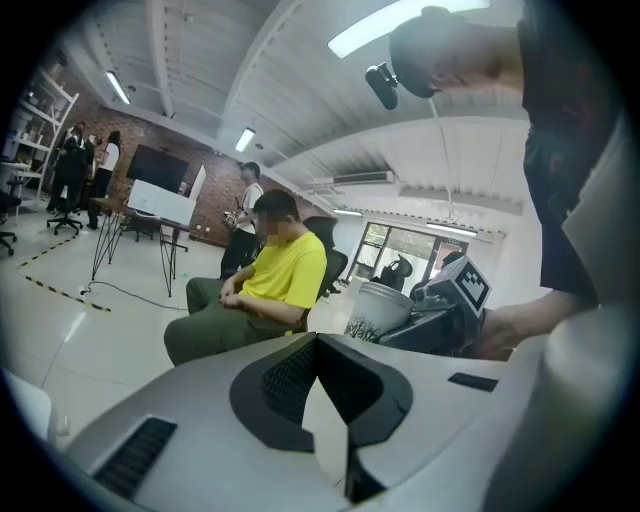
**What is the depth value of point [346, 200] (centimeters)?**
498 cm

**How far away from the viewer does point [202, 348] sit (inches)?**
16 in

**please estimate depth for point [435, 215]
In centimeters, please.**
357 cm

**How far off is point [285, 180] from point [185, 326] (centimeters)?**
492 cm

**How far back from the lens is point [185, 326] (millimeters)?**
405 mm

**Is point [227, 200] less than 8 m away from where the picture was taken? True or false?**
true

